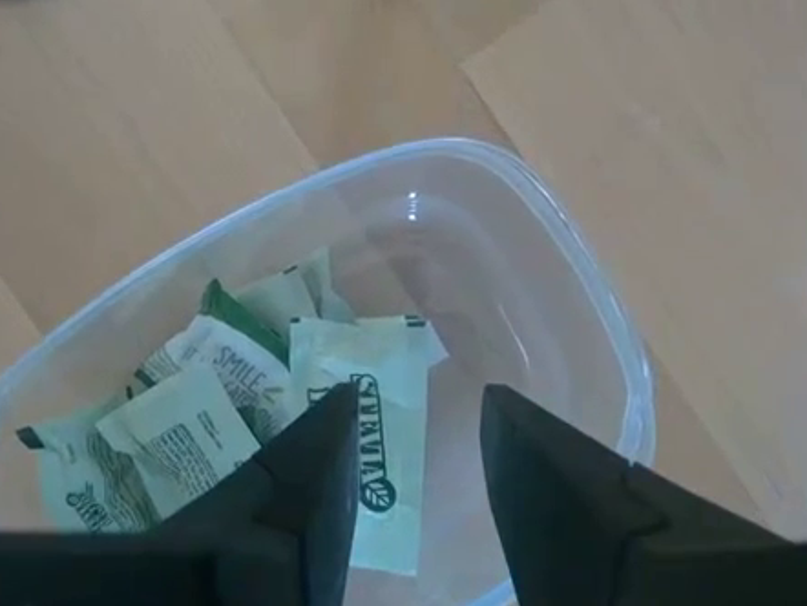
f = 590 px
Prompt: If a cloth were dragged sideways across the view toward the left, which would be the final one it met, the pale green packet located at (227, 340) or the pale green-and-white packet located at (382, 351)?
Response: The pale green packet

Prompt: If the camera panned right, would the pale green packet located at (227, 340)'s distance from the centre of the view grow?
Response: Yes

